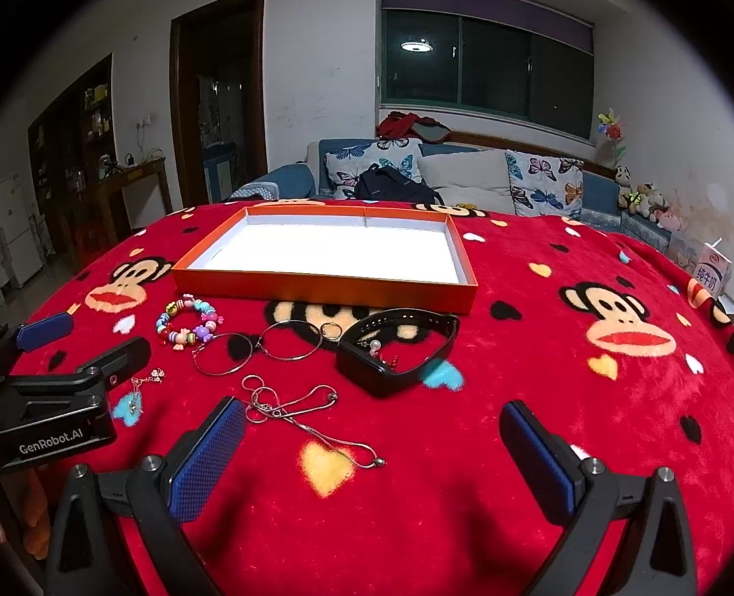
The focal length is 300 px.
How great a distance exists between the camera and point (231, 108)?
3147 millimetres

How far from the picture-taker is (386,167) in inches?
59.84

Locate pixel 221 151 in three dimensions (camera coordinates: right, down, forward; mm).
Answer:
(-1631, -1669, 2819)

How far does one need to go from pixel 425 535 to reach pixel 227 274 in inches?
9.93

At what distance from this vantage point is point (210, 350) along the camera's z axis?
0.688ft

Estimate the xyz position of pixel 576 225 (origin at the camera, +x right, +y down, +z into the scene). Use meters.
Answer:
(0.389, -0.141, 0.452)

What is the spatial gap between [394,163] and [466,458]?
1753mm

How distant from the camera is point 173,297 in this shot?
274 millimetres

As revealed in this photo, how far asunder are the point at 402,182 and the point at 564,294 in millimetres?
1346

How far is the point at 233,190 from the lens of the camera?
10.716 ft

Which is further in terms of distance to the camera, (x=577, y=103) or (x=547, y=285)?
(x=577, y=103)

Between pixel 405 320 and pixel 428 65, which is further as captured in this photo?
pixel 428 65

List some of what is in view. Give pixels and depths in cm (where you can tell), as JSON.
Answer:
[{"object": "milk carton", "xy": [712, 269]}, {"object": "blanket", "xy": [590, 413], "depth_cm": 15.4}, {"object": "black band", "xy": [394, 354]}]

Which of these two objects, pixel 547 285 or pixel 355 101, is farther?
pixel 355 101

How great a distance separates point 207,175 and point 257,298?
3101 mm

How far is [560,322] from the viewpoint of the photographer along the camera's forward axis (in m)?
0.241

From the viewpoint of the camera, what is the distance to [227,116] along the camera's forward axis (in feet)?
10.454

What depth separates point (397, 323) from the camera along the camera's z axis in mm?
245
